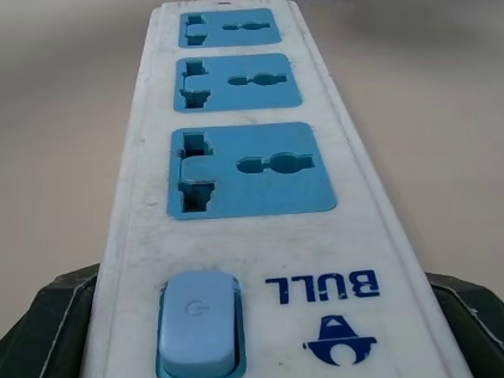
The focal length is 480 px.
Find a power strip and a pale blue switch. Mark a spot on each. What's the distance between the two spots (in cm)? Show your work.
Power strip: pixel (260, 256), depth ≈ 8.0 cm
Pale blue switch: pixel (195, 343), depth ≈ 6.5 cm
Difference in the image plane ≈ 1.5 cm
Depth difference = 8.0 - 6.5 = 1.5 cm
Straight-line distance = √(difference in the image plane² + depth difference²) = √(1.5² + 1.5²) = 2.1 cm
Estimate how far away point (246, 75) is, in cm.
13.4
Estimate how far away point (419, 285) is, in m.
0.073
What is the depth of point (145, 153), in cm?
10.7
